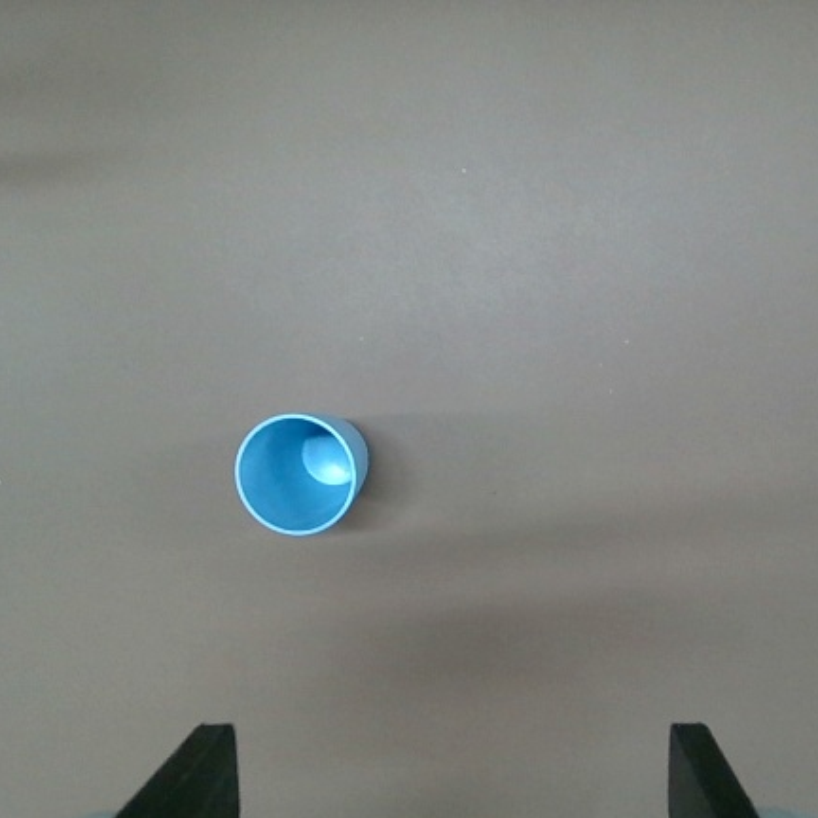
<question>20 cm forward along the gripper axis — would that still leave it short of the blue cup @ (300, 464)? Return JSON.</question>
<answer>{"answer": true}</answer>
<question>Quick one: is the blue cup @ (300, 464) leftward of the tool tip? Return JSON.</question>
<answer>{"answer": true}</answer>
